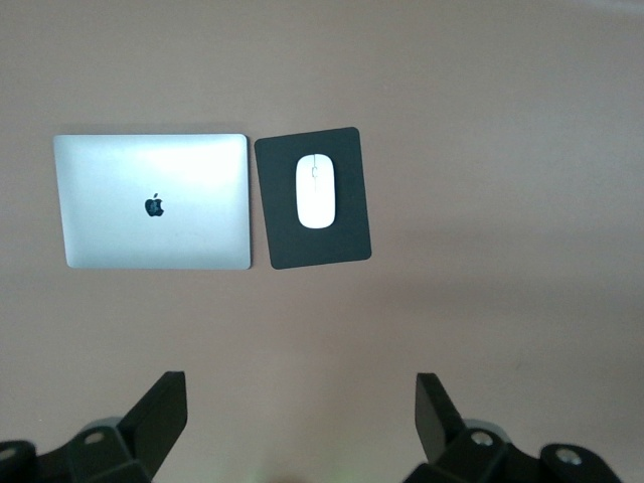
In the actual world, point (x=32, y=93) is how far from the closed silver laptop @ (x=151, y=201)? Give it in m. Approximately 0.245 metres.
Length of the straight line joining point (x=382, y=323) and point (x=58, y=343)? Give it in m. Approximately 0.558 metres.
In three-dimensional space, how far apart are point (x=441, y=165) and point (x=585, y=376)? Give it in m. Approximately 0.440 metres.
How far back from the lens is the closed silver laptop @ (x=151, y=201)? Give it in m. Approximately 0.617 metres.
